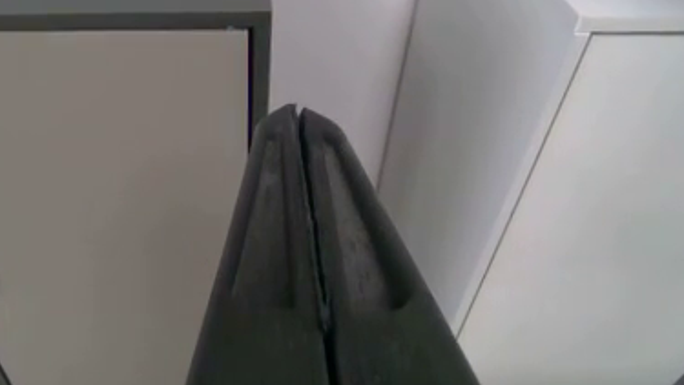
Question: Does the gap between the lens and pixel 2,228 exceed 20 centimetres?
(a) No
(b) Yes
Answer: b

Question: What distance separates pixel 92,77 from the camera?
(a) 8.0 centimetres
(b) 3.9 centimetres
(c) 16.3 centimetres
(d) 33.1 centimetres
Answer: d

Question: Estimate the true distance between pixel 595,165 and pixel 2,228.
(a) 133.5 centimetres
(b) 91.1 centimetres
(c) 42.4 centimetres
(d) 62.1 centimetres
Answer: c

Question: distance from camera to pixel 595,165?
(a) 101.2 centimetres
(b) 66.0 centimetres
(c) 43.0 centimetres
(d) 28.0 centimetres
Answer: c

